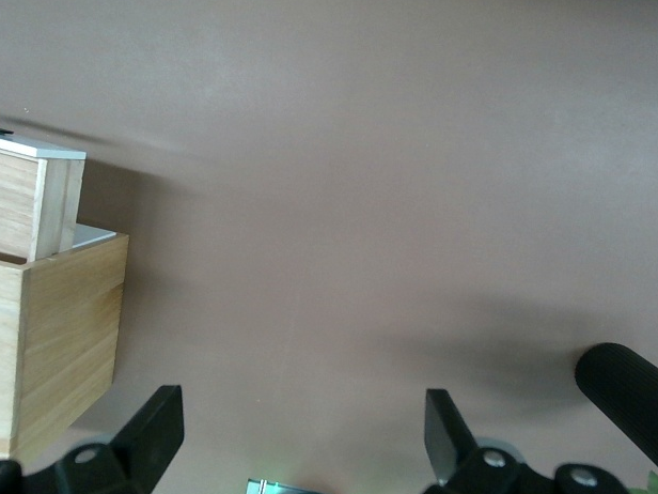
Check whether the distance from the camera to the drawer near (x=33, y=197) exceeds 20 cm.
=> Yes
camera distance: the point at (x=517, y=382) less than the point at (x=27, y=422)?
=> No
Estimate the distance between the camera and the point at (x=394, y=356). Use centimeters. Number only.
=> 62.4
What's the depth to the point at (x=481, y=272), in centimeters? Number only.
=> 58.9
